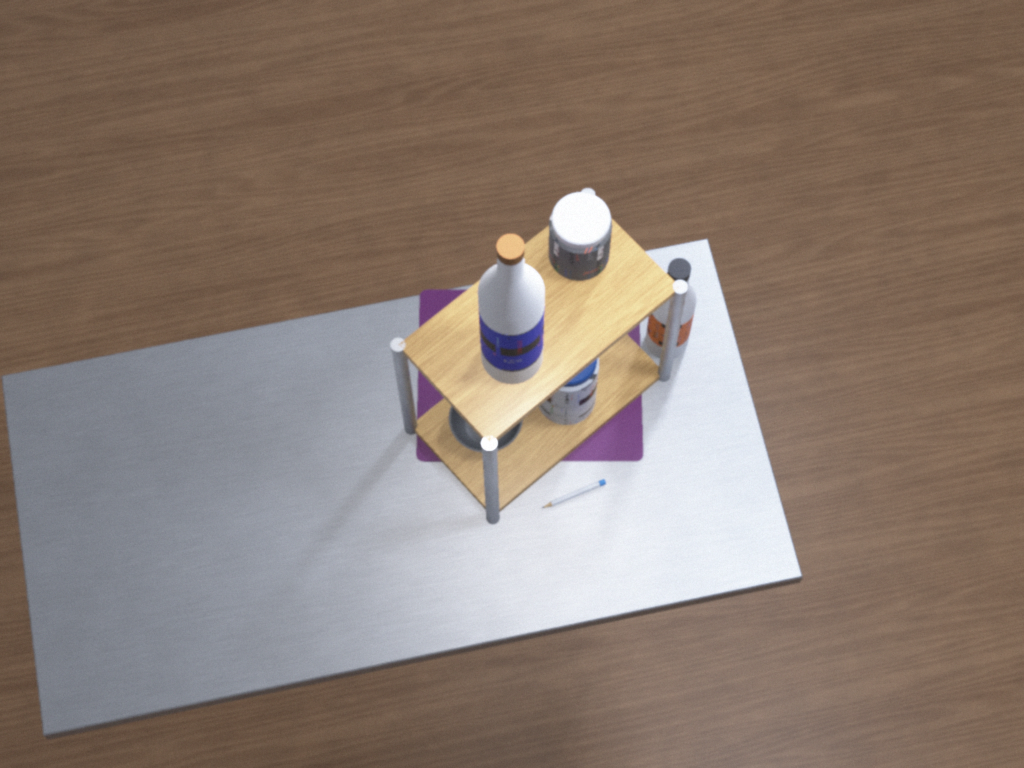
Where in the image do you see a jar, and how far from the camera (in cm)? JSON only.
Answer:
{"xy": [579, 236], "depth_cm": 221.8}

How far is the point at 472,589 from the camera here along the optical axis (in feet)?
8.078

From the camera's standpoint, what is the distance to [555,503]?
2499 mm

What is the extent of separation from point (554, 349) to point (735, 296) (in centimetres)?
138.1

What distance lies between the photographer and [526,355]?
86.04 inches

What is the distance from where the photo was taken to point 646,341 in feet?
8.480

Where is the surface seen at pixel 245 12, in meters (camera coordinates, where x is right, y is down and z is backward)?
(-0.552, -0.770, -3.846)

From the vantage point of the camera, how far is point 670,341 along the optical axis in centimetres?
244.2

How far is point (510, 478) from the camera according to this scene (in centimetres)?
250.6

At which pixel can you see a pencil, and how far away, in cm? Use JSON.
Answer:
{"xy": [575, 493], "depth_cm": 250.4}

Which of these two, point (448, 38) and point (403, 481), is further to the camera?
point (448, 38)

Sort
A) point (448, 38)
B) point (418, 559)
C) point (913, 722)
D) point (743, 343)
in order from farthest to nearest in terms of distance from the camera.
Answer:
point (448, 38)
point (743, 343)
point (913, 722)
point (418, 559)

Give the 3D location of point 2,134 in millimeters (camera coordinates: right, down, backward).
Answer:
(-1027, -503, -3740)

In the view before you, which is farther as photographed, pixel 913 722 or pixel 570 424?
pixel 913 722

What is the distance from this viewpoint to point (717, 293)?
262.3cm

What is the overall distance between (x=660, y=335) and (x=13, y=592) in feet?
4.841

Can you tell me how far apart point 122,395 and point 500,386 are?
611mm

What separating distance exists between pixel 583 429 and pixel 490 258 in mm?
1149

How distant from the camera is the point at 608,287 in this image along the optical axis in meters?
2.306
